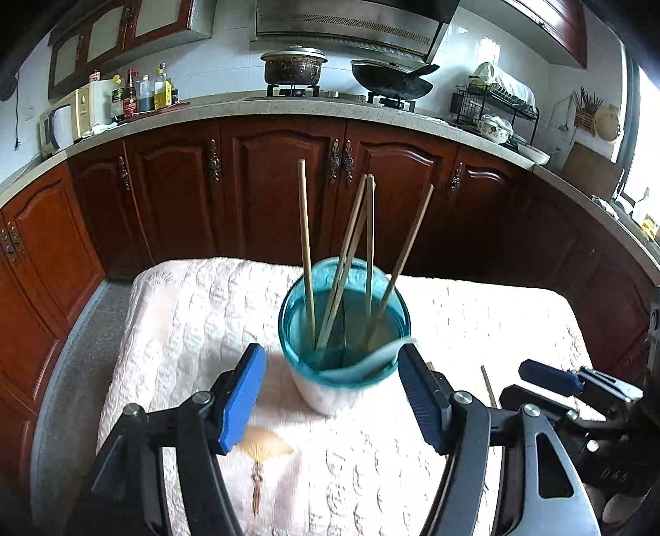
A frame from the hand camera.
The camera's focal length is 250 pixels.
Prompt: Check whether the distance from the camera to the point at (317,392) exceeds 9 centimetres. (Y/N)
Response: Y.

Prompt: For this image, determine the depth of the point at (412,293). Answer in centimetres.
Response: Approximately 37.3 centimetres.

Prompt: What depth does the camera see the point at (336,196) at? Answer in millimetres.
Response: Approximately 845 millimetres.

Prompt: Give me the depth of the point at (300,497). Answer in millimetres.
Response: Approximately 191 millimetres.

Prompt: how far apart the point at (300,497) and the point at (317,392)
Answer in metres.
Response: Approximately 0.128 metres.

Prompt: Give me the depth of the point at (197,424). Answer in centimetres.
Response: Approximately 6.2 centimetres.

